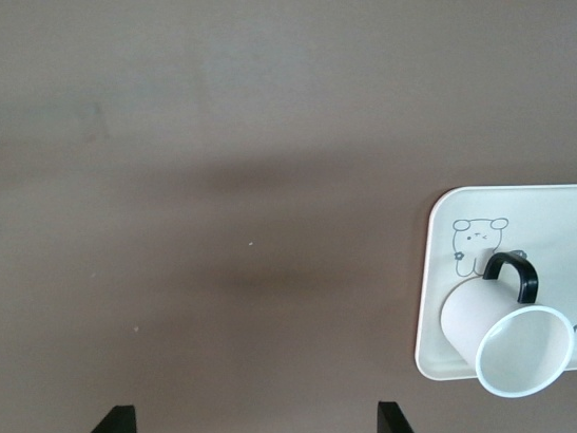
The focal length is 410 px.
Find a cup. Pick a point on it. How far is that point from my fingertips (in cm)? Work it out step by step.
Where the fingertips would meet: pixel (259, 413), depth ≈ 16.4 cm
Cup: pixel (517, 342), depth ≈ 42.6 cm
Ahead = object depth - fingertip depth = 42.6 - 16.4 = 26.2 cm
Right of the fingertips ≈ 25.4 cm
Down from the fingertips ≈ 2.6 cm
Straight-line distance = √(ahead² + right² + down²) = √(26.2² + 25.4² + 2.6²) = 36.6 cm
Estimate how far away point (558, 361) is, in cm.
38.1
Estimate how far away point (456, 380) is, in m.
0.476
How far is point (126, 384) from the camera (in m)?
0.431
